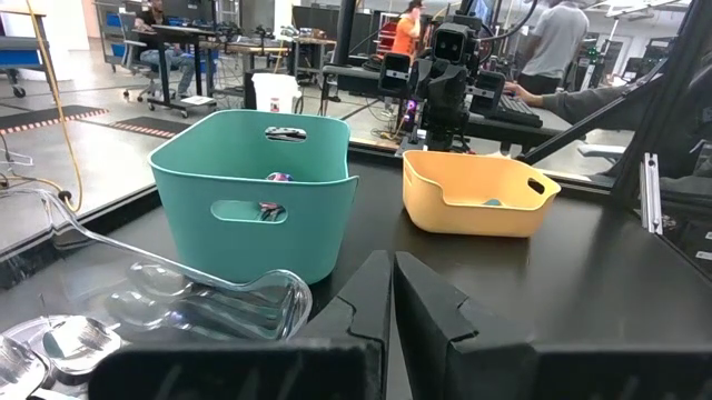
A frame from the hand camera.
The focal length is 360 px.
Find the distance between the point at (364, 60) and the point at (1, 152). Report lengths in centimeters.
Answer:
304.3cm
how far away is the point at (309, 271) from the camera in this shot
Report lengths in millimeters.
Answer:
Depth: 342mm.
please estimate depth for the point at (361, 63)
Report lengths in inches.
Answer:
47.8in.
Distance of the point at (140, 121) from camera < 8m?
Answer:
Yes
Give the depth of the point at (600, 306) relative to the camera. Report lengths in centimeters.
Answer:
About 38.2cm from the camera.
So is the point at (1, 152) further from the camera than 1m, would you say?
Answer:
Yes
